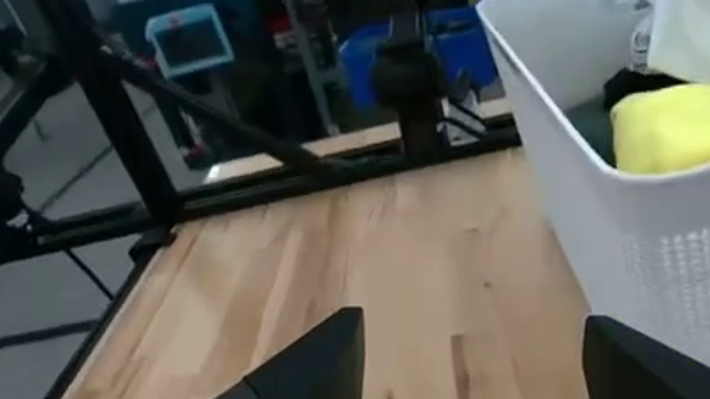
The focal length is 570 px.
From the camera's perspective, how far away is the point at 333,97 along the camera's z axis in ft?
8.89

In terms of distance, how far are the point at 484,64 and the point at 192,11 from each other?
1316mm

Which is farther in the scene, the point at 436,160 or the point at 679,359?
the point at 436,160

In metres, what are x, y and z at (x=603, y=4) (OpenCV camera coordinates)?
(0.217, -0.170, 0.483)

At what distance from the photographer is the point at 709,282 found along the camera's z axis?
203mm

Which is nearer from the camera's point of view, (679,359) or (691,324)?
(679,359)

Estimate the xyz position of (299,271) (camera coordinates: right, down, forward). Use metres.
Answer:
(-0.057, 0.078, 0.615)

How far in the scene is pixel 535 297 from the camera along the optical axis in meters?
0.47

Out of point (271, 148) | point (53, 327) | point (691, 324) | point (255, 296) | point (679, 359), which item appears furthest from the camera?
point (53, 327)

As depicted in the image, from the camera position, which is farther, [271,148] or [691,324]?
[271,148]

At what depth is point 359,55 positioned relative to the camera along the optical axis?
2148 millimetres

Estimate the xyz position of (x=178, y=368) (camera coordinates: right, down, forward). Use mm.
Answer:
(-160, 155, 531)

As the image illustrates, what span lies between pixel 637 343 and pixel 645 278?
0.14 metres

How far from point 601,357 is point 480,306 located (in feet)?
1.31

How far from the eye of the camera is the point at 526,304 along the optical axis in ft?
1.52

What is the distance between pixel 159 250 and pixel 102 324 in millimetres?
142

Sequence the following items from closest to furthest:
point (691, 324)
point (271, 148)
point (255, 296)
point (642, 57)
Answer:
point (691, 324) → point (642, 57) → point (255, 296) → point (271, 148)

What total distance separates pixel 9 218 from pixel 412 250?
601 millimetres

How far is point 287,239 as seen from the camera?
68.4 cm

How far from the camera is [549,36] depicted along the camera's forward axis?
498 mm

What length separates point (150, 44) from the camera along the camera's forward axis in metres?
2.74

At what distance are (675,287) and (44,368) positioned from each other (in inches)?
84.20

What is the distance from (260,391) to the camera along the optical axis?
0.07m
